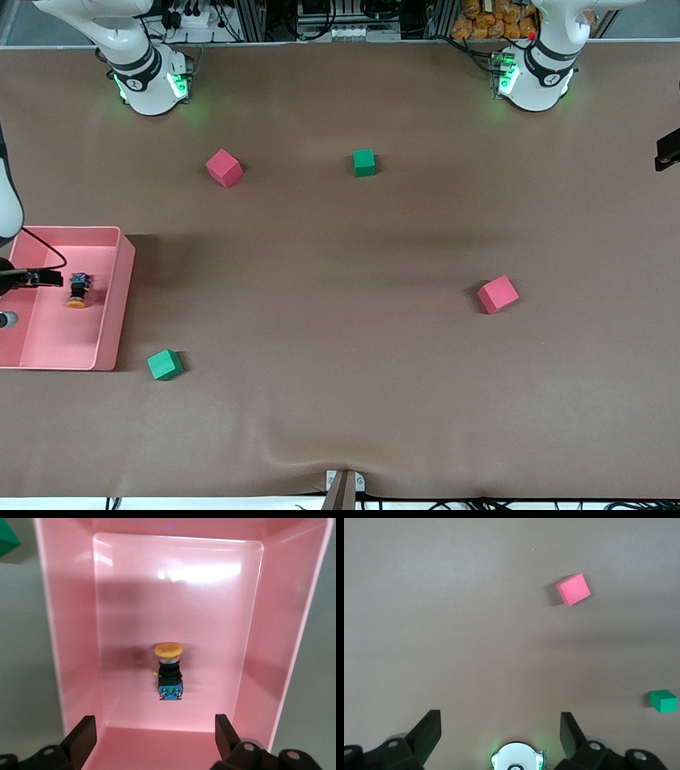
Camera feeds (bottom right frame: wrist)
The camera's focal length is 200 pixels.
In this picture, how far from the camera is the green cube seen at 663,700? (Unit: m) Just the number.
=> 0.610
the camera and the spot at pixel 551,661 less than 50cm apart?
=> No
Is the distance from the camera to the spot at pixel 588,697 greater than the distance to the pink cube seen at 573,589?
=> Yes
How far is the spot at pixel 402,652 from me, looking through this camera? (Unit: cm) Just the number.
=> 63.7
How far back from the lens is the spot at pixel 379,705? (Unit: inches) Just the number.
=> 27.6
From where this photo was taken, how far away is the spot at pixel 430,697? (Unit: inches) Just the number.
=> 26.9
